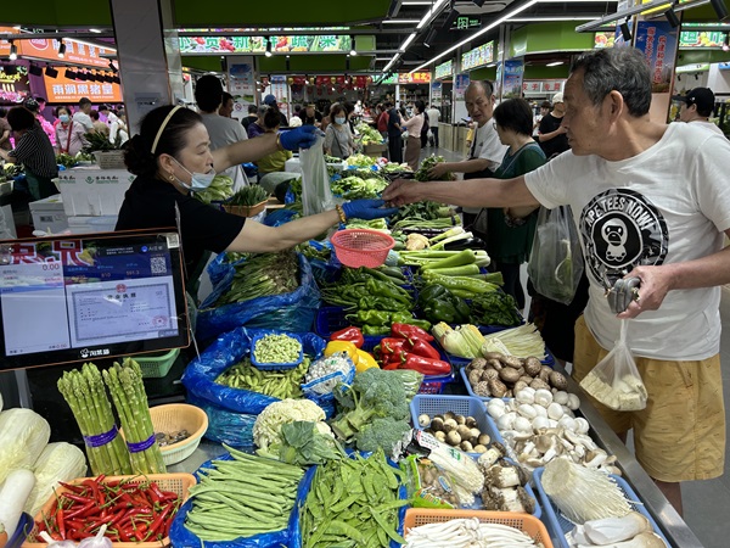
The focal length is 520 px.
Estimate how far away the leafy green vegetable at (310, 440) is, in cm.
179.1
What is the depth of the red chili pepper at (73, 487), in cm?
170.5
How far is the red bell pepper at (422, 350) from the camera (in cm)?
273.8
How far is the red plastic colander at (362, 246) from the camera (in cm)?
314.8
